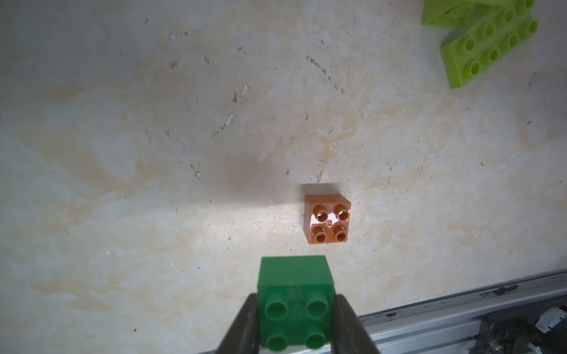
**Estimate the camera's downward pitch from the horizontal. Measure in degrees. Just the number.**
74

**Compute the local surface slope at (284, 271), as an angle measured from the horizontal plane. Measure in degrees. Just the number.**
89

